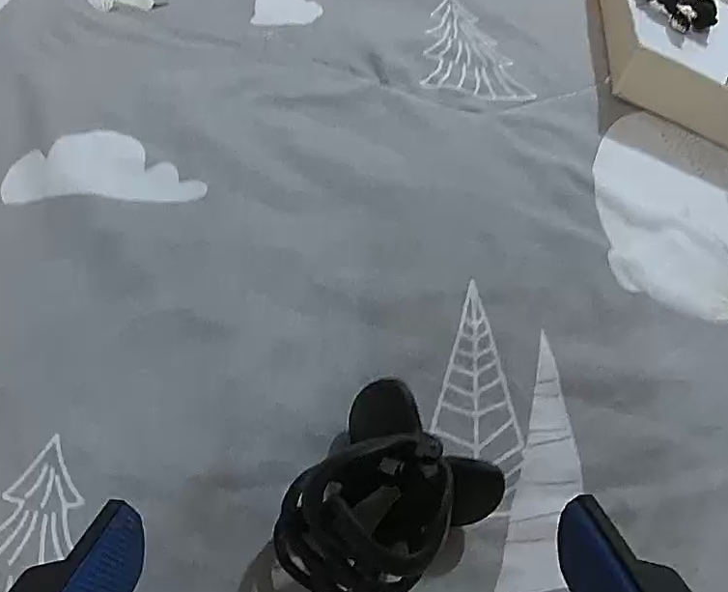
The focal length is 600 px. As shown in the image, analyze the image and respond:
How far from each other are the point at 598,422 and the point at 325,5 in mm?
224

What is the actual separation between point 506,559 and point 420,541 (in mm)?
44

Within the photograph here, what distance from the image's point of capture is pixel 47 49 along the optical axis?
23.1cm

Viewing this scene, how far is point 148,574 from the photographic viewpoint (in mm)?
135

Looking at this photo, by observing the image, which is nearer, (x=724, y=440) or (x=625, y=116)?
(x=724, y=440)

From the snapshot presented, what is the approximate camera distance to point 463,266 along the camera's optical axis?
7.85 inches

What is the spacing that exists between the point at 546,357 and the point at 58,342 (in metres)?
0.153

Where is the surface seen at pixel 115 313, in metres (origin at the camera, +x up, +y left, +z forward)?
(-0.004, 0.075, 0.171)

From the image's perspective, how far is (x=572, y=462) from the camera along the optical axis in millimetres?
170

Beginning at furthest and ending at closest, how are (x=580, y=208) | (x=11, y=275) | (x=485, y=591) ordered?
1. (x=580, y=208)
2. (x=11, y=275)
3. (x=485, y=591)

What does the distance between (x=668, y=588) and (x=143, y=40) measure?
0.272 meters

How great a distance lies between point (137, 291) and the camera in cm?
17.6

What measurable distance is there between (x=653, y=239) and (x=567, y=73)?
99 millimetres

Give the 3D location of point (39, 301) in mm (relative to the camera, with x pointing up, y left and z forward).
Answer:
(0, 102, 169)

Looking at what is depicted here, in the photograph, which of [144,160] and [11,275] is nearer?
[11,275]

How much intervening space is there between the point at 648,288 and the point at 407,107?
0.119 m

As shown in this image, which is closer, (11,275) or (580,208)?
(11,275)

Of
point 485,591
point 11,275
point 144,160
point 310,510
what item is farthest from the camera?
point 144,160

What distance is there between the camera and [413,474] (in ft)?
0.424

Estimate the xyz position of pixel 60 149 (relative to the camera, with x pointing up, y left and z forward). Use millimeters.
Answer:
(58, 113, 200)

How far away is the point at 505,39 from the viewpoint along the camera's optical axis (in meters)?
0.275

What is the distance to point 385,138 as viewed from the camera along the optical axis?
22.5 cm

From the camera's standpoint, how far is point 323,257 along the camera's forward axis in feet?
0.630
